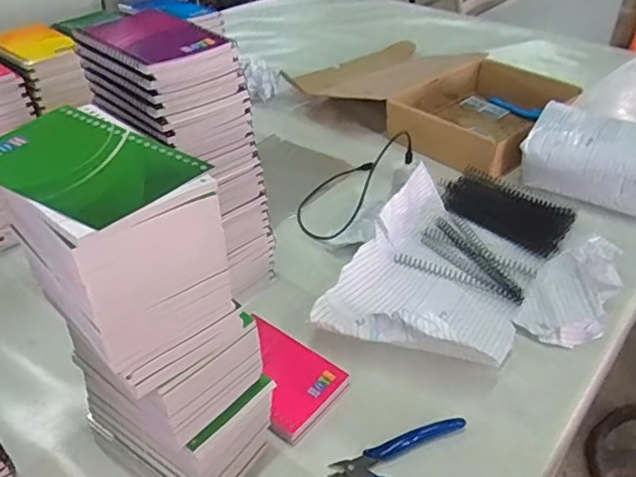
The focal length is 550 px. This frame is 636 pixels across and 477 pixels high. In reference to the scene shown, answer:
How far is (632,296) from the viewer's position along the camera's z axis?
0.592 metres

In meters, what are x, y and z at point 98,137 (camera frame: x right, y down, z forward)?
(-0.132, -0.060, 0.337)

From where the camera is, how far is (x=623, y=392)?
54.86 inches

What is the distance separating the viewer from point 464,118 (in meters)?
0.930

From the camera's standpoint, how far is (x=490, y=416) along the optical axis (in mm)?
496

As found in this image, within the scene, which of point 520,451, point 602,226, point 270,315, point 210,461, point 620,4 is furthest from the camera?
point 620,4

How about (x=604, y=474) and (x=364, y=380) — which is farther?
(x=604, y=474)

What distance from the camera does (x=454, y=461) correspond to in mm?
460

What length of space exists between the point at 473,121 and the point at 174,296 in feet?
2.378

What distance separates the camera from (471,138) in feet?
2.506

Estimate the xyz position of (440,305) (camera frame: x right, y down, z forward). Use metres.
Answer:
(0.136, 0.074, 0.603)

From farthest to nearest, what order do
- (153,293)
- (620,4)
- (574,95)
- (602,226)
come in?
(620,4)
(574,95)
(602,226)
(153,293)

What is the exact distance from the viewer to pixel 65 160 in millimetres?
319

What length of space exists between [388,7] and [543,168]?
107.9 cm

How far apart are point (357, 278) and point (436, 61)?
2.092 ft

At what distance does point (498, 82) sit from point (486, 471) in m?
0.782

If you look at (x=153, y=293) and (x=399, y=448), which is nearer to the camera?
(x=153, y=293)

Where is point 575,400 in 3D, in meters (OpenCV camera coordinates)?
(0.247, 0.155, 0.516)

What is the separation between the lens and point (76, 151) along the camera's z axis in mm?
326

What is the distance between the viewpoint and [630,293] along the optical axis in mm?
591

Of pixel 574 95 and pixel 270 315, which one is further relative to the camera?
pixel 574 95

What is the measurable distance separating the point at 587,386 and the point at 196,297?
0.405 meters

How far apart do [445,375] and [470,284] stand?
0.453ft
